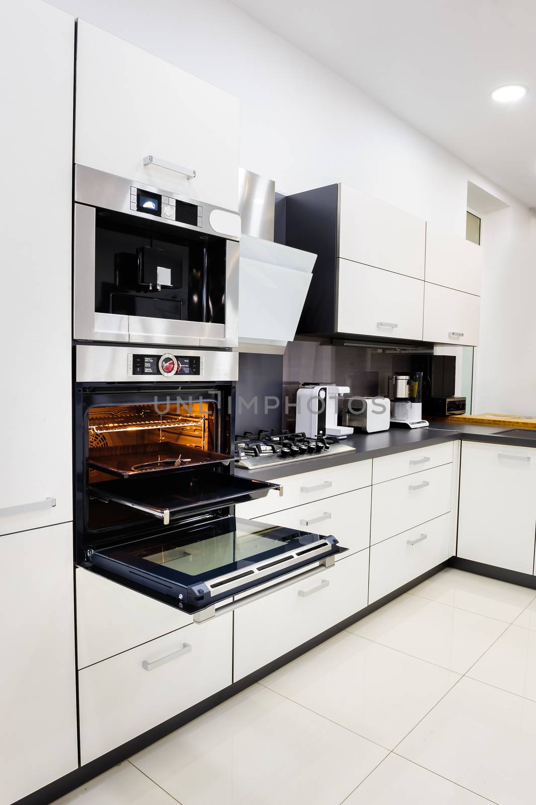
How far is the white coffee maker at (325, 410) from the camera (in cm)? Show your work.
Opposite edges: (295, 428), (353, 429)
Actual size: about 28.7 cm
Size in pixels = sqrt((353 - 295)^2 + (429 - 428)^2) = 58 px
Focal length: about 530 px
Depth = focal length * actual size / size in pixels = 530 * 28.7 / 58 = 262.3 cm
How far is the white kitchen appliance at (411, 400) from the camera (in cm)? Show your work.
Opposite edges: (409, 374), (409, 428)
Actual size: about 34.3 cm
Size in pixels = 428 - 374 = 54 px
Depth = focal length * actual size / size in pixels = 530 * 34.3 / 54 = 336.6 cm
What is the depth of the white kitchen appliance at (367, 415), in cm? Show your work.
Opposite edges: (345, 415), (390, 415)
Actual size: about 26.0 cm
Size in pixels = 390 - 345 = 45 px
Depth = focal length * actual size / size in pixels = 530 * 26.0 / 45 = 306.2 cm
